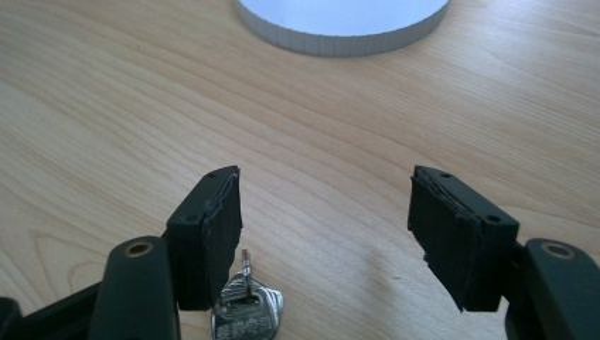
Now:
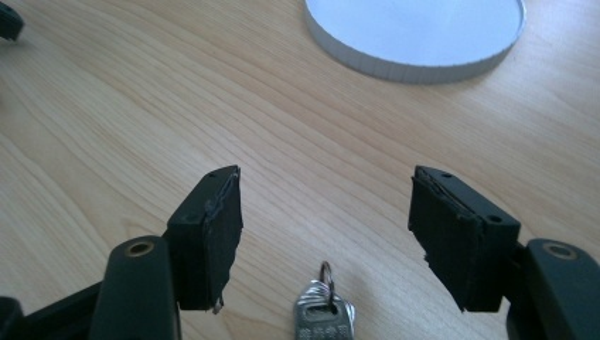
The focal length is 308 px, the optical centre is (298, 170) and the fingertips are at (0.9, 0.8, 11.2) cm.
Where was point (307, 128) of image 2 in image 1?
[235, 113]
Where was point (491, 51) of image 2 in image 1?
[422, 15]
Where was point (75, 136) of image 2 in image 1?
out of view
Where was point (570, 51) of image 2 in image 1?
[504, 9]
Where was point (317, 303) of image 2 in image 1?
[238, 296]
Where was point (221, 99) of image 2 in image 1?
[144, 93]
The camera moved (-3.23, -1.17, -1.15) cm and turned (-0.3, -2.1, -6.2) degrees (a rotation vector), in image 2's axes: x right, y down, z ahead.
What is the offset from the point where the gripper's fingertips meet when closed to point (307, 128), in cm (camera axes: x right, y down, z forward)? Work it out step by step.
In image 1: (235, 113)
Lens distortion: small
Without the rotation = (235, 113) rotated by (0.3, 2.1, 6.2) degrees = (253, 106)
Shift in x = 253 - 307 = -54 px
Pixels from centre = 253 - 298 = -45 px
Depth = (focal length * move right - pixels from centre * move ahead) / shift = (308 * (-3.23) - (-45) * (-1.15)) / (-54) = (-994.84 - 51.75) / (-54) = -1046.59 / (-54) = 19.4 cm
Right of the camera = (x - centre x) * depth / focal length = (307 - 298) * 19.4 / 308 = 0.6 cm
Down from the camera = (y - centre y) * depth / focal length = (128 - 170) * 19.4 / 308 = -2.6 cm
From the fingertips = (right, down, depth) - fingertips = (0.6, -2.6, 19.4) - (0.9, 0.8, 11.2) = (-0.3, -3.4, 8.2) cm
Between the fingers? no
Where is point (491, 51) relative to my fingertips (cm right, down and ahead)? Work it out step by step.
In image 1: (422, 15)
Lens distortion: small
Without the rotation = (422, 15) rotated by (0.3, 2.1, 6.2) degrees = (452, 26)
Shift in x = 452 - 491 = -39 px
Pixels from centre = 452 - 298 = 154 px
Depth = (focal length * move right - pixels from centre * move ahead) / shift = (308 * (-3.23) - 154 * (-1.15)) / (-39) = (-994.84 - (-177.1)) / (-39) = -817.74 / (-39) = 21.0 cm
Right of the camera: about 13.3 cm
Down from the camera: about -8.2 cm
From the fingertips = (right, down, depth) - fingertips = (13.3, -8.2, 21.0) - (0.9, 0.8, 11.2) = (12.4, -9.0, 9.8) cm
Between the fingers? no
